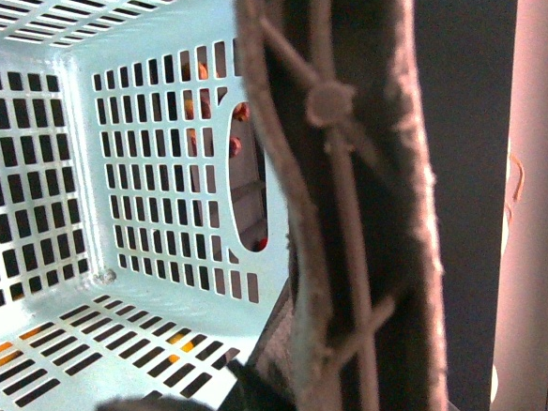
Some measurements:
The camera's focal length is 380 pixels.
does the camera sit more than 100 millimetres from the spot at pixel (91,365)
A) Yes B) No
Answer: A) Yes
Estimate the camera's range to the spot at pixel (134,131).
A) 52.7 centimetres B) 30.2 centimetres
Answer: B) 30.2 centimetres
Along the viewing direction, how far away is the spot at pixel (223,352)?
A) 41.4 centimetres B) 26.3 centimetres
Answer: B) 26.3 centimetres
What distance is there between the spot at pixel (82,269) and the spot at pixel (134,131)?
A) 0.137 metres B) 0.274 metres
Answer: A) 0.137 metres
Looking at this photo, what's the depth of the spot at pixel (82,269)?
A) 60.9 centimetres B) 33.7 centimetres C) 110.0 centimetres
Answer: B) 33.7 centimetres
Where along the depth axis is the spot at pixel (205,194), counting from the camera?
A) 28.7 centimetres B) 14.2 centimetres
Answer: A) 28.7 centimetres
